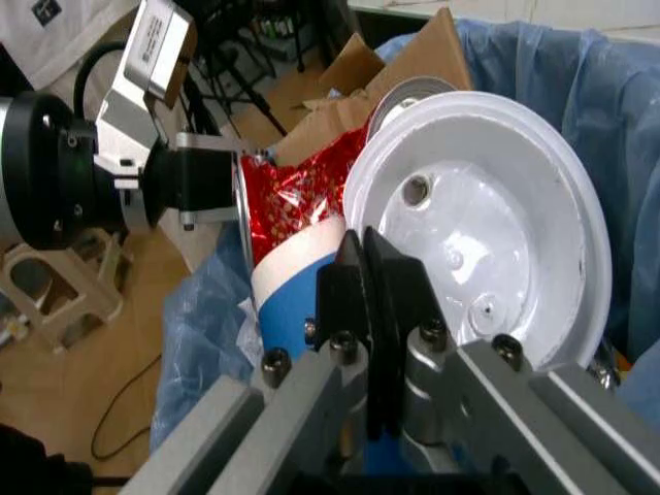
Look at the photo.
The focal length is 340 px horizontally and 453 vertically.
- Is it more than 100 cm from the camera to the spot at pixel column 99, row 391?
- Yes.
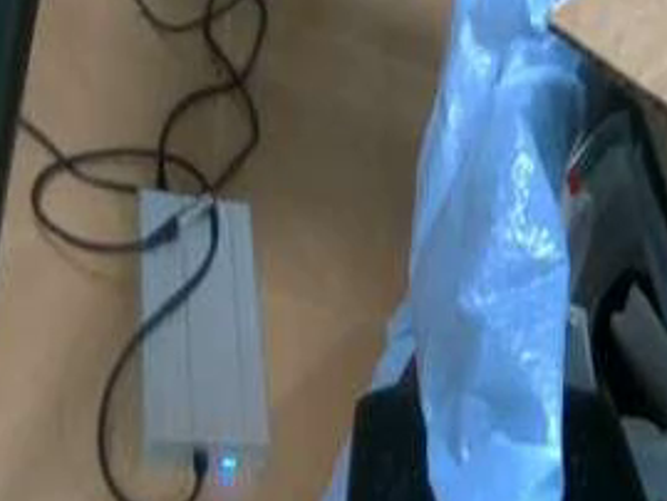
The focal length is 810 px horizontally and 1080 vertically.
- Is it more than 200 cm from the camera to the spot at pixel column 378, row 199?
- No.
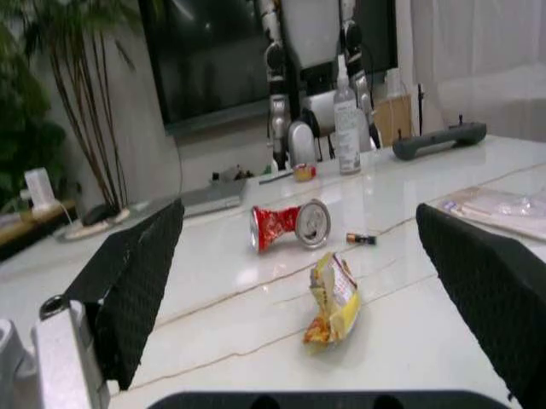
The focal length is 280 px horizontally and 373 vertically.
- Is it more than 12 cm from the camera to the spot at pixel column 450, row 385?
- Yes.
